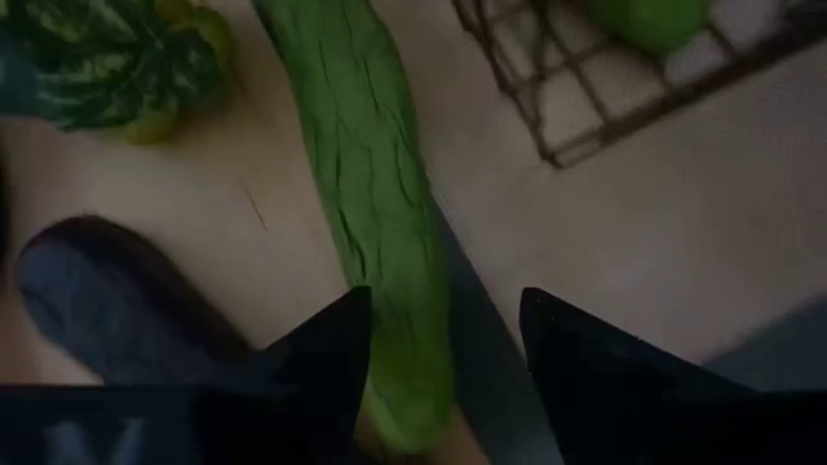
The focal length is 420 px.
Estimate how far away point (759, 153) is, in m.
0.15
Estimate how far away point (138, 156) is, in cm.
16.5
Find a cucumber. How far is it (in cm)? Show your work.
Position in the image: (368, 213)
Edges: (330, 228), (432, 201)
Size in pixels = √((432 − 330)² + (228 − 201)²) = 106 px
True size ≈ 3.1 cm
Depth = focal length × true size / size in pixels = 420 × 3.1 / 106 = 12.3 cm
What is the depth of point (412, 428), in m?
0.11
